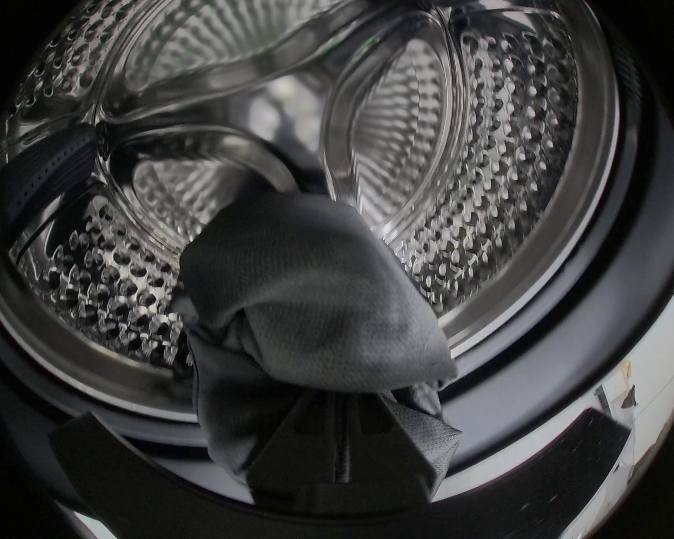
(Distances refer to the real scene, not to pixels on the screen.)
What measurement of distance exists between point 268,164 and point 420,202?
24.2 centimetres

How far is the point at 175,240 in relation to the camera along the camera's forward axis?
0.223 m

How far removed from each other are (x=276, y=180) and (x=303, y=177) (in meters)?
0.031

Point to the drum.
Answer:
[490,106]

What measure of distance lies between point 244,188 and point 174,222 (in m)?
0.131

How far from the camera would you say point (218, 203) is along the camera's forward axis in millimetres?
209

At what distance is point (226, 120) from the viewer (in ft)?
0.426

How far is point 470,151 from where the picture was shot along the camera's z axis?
0.196m

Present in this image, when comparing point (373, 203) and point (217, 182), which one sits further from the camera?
point (373, 203)

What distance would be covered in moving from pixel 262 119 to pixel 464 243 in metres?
0.280

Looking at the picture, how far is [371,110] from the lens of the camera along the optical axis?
0.167 metres

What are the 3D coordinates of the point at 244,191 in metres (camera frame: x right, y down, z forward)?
(-0.113, -0.097, 0.201)

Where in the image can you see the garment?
[309, 295]

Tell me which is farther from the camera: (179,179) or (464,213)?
(464,213)

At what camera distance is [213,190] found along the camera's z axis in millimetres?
195

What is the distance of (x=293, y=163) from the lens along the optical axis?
0.179 meters

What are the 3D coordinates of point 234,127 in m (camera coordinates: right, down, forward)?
(-0.100, -0.141, 0.137)

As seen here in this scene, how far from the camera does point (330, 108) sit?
0.462ft

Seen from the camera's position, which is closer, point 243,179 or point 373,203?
point 243,179
